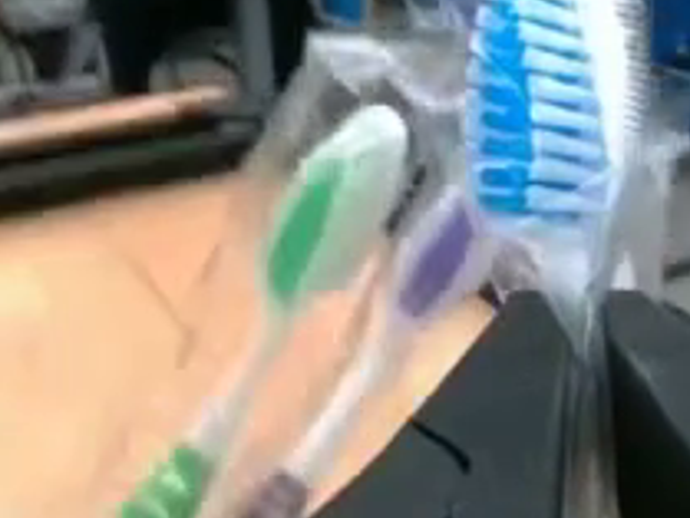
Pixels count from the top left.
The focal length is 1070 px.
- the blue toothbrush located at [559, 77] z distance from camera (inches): 4.3
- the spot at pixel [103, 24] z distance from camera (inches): 86.7
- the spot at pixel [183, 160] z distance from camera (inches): 24.1
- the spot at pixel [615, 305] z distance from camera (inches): 3.9
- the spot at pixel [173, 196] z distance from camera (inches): 23.4
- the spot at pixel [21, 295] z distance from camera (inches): 19.5
